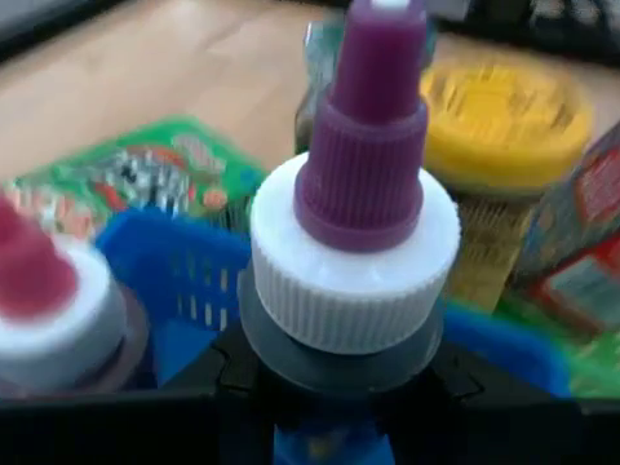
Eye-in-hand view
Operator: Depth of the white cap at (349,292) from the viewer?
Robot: The camera is 5.5 centimeters from the white cap at (349,292).
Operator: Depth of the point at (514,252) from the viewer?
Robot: The camera is 13.2 centimeters from the point at (514,252).
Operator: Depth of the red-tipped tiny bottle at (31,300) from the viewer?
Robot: The camera is 6.9 centimeters from the red-tipped tiny bottle at (31,300).
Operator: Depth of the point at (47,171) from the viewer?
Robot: The camera is 17.3 centimeters from the point at (47,171).
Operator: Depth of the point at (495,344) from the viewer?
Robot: The camera is 11.8 centimeters from the point at (495,344).
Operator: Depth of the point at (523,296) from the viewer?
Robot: The camera is 16.2 centimeters from the point at (523,296).
